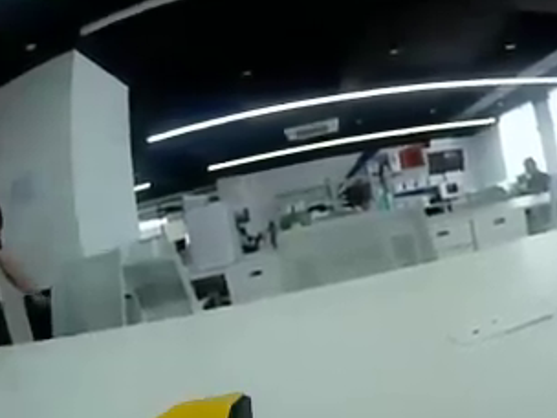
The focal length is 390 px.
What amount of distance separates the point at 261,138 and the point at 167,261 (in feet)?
10.105

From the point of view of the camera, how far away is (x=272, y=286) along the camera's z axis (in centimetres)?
231.0

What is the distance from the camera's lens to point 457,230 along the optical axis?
92.47 inches

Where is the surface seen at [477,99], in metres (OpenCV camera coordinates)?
(2.508, -1.500, 4.507)

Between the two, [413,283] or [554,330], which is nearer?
[554,330]

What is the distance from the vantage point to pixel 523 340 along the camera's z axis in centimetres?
37.3

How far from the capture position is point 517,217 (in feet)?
7.694

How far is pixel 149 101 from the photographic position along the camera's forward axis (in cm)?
406.0

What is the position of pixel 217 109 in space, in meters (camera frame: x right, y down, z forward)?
(-0.780, -1.159, 4.516)

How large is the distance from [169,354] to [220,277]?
1658 mm

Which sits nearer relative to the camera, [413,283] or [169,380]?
[169,380]

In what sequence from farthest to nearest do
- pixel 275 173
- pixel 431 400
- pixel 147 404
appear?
1. pixel 275 173
2. pixel 147 404
3. pixel 431 400

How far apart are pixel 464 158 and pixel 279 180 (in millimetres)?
2408

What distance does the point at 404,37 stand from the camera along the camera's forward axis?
3.402 metres

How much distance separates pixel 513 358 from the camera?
33.8 centimetres

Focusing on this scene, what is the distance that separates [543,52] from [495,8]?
1.256m

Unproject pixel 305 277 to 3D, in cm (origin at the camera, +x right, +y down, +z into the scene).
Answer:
(7.9, 21.0, 119.3)

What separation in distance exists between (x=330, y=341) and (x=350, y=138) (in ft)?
14.831

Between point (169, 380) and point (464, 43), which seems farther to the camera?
point (464, 43)

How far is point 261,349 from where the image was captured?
26.66 inches

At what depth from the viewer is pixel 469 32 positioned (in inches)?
128.34

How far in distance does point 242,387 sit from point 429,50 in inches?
157.25

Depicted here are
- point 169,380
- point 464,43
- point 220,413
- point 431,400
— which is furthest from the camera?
point 464,43
